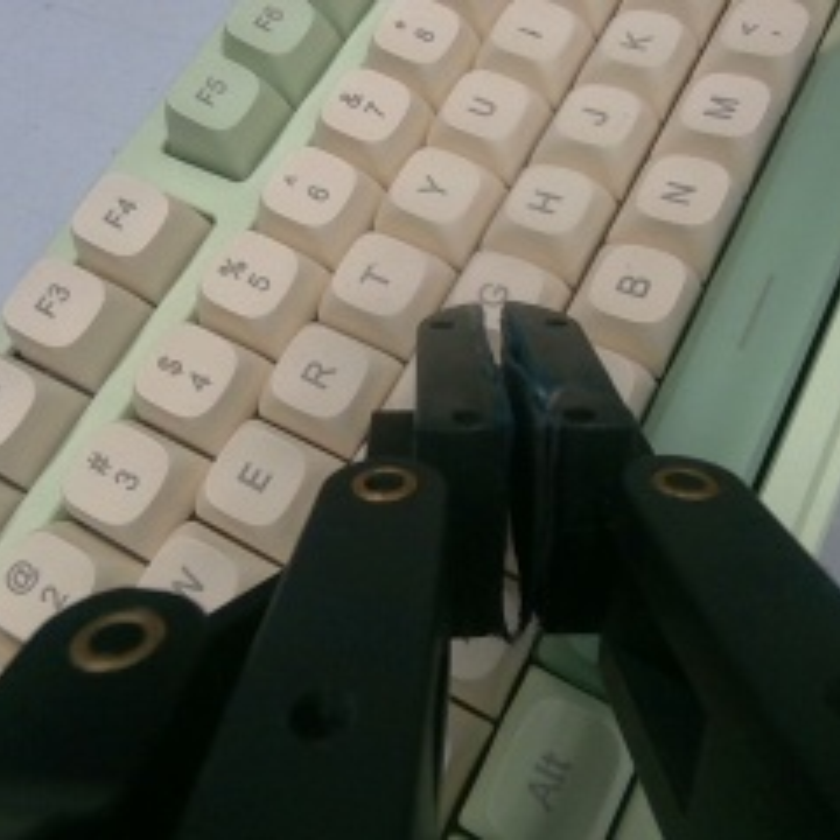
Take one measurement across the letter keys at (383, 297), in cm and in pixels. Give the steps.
Physical span ≈ 1.7 cm
Edge pixels: (364, 337), (408, 246)
Span in pixels = √((408 - 364)² + (337 - 246)²) = 101 px
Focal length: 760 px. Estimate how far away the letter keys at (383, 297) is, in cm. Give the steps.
Distance from the camera = focal length · physical span / span in pixels = 760 · 1.7 / 101 = 12.8 cm
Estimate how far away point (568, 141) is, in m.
0.129
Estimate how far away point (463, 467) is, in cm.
8.0
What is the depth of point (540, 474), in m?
0.081
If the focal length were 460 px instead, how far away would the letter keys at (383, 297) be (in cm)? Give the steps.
Distance from the camera = focal length · physical span / span in pixels = 460 · 1.7 / 101 = 7.7 cm
